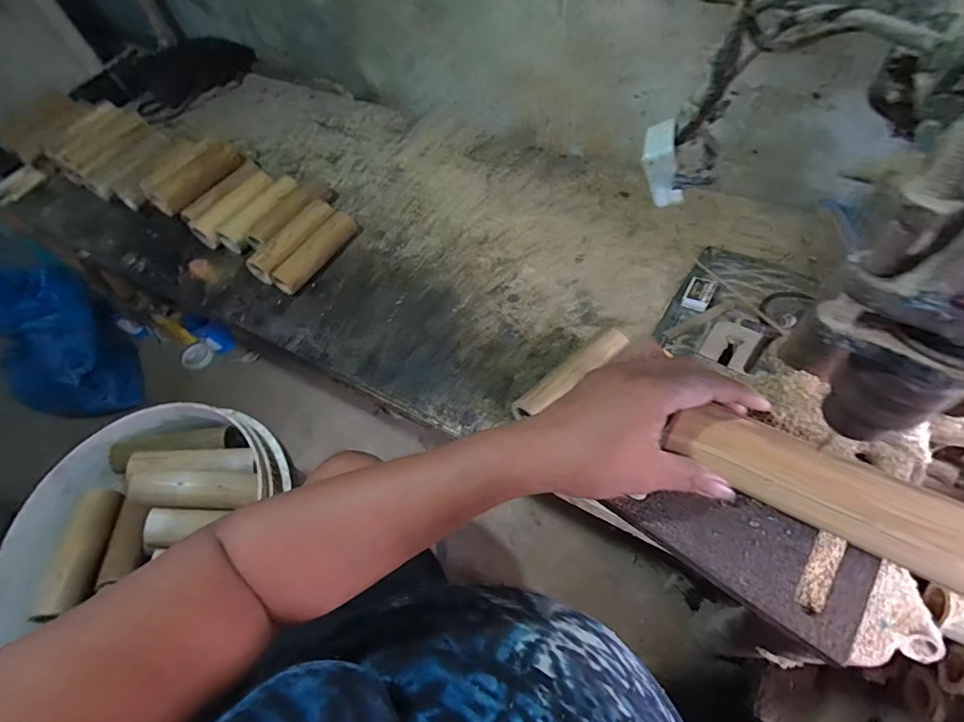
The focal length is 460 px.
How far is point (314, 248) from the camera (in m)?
0.812
